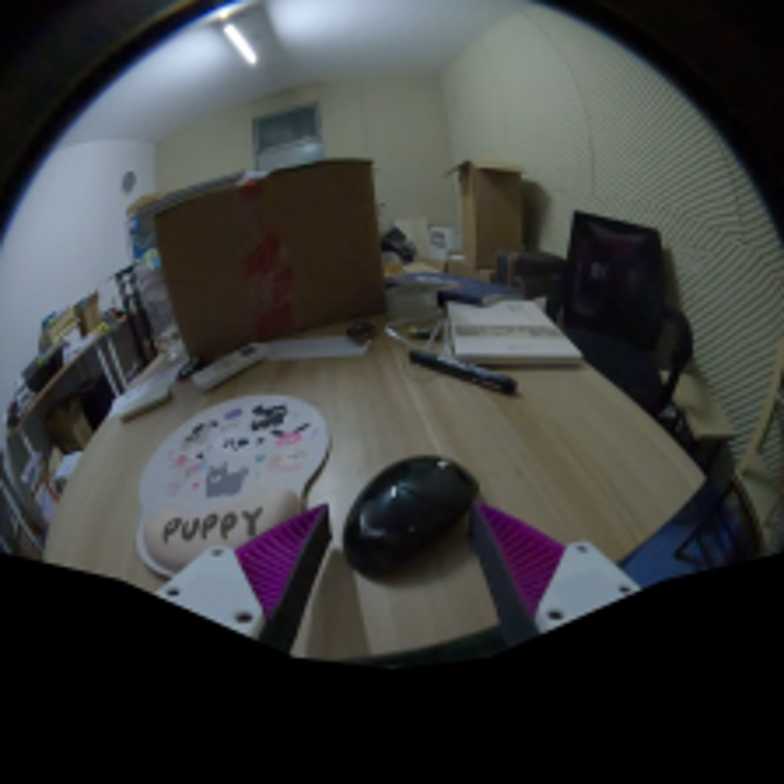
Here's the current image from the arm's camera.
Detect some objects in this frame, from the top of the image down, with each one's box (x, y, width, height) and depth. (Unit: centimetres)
1. brown cardboard box: [154, 161, 231, 199], 48.0 cm
2. brown cardboard box: [448, 161, 77, 109], 170.4 cm
3. black office chair: [546, 214, 147, 213], 102.3 cm
4. white book: [448, 301, 133, 63], 42.7 cm
5. white remote control: [192, 343, 78, 49], 42.2 cm
6. black pen: [410, 350, 108, 46], 34.7 cm
7. white book: [108, 364, 74, 56], 44.0 cm
8. black computer mouse: [343, 455, 137, 123], 17.9 cm

